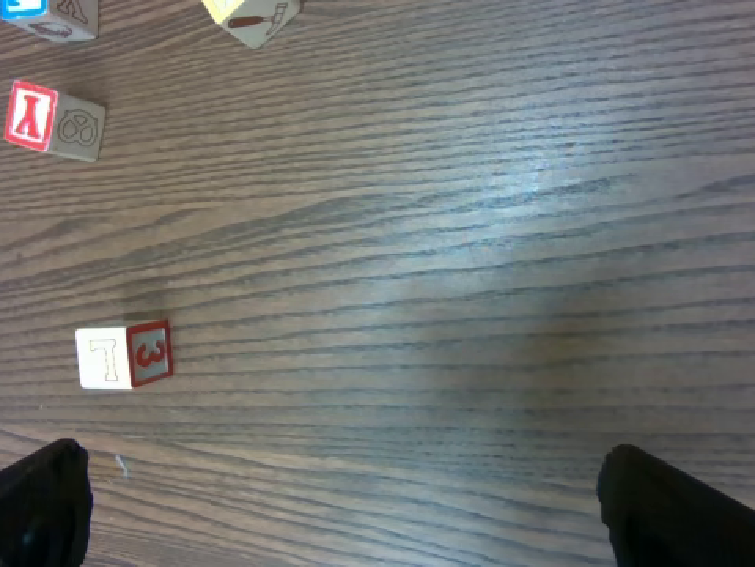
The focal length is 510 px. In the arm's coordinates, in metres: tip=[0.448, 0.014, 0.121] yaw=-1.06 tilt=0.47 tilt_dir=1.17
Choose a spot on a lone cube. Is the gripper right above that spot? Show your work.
Lone cube: pixel (123, 356)
Spot straight below the gripper: (449, 345)
Gap right in the image ~ -0.146 m
Gap up in the image ~ -0.009 m
Image right, in the arm's axes = (cos(yaw), sin(yaw)) = (cos(-1.06), sin(-1.06)) = (0.489, -0.872)
Image up, in the arm's axes = (-sin(yaw), cos(yaw)) = (0.872, 0.489)
Move = gap right * image right + gap up * image up = -0.146 * (0.489, -0.872) + (-0.009) * (0.872, 0.489) = (-0.079, 0.123) m
Goal = tip + move = (0.448, 0.014) + (-0.079, 0.123) = (0.369, 0.137) m
Distance to move = sqrt((-0.079)**2 + 0.123**2) = 0.146 m
Lined up (within 0.02 m)? 0.146 >= 0.02, so no
